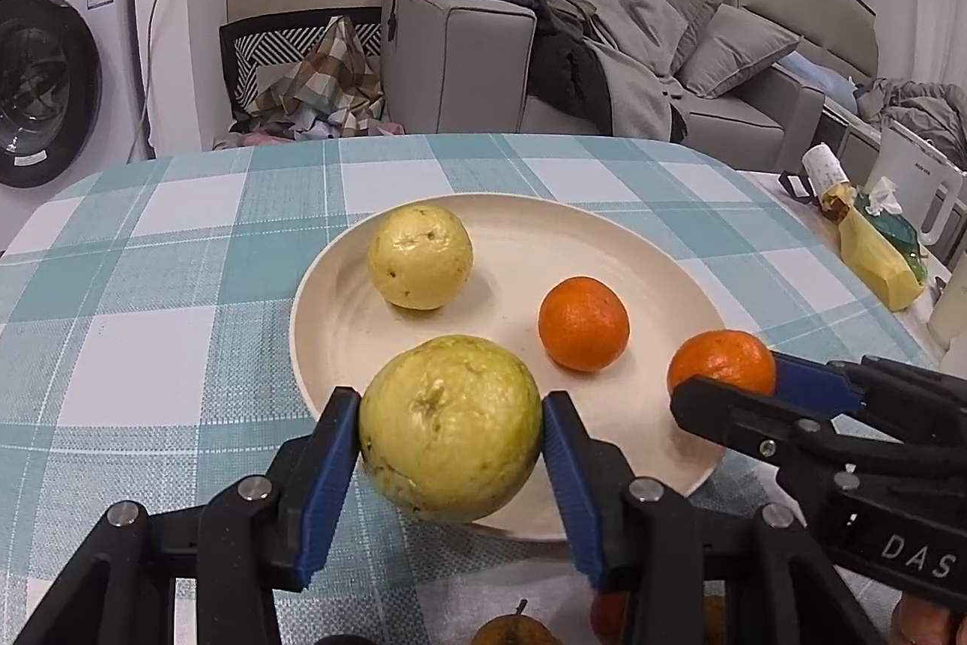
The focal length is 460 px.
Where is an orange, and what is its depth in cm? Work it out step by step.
Position in the image: (581, 315)
Opposite edges: (561, 281), (604, 367)
Apparent size = sqrt((604 - 561)^2 + (367 - 281)^2) = 96 px
True size: about 4.0 cm
Distance = focal length * true size / apparent size = 460 * 4.0 / 96 = 19.2 cm
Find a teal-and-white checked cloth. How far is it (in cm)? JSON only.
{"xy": [119, 356], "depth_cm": 17.7}
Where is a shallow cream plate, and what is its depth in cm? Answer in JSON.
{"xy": [344, 329], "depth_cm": 19.9}
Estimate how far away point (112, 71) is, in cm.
72.1
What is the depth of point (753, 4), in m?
1.492
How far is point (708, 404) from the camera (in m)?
0.122
